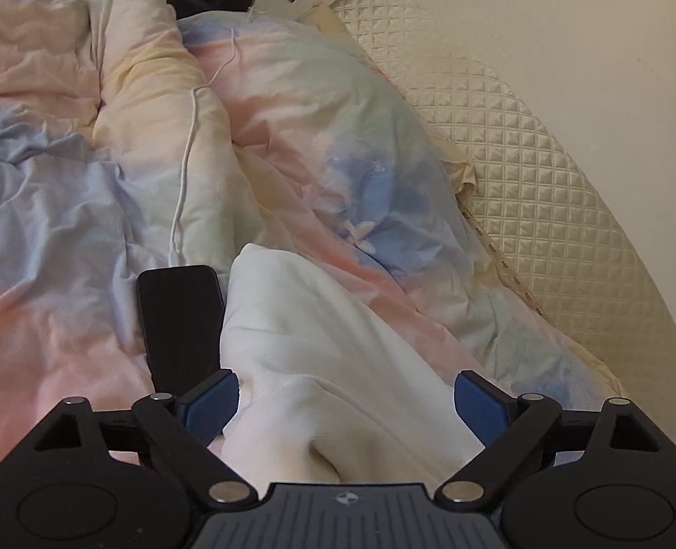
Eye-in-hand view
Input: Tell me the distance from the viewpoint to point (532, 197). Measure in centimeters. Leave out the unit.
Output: 95.7
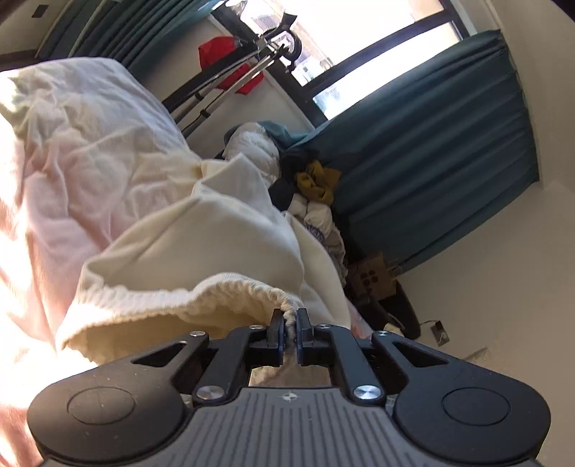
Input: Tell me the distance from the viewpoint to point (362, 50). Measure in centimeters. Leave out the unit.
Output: 126.4
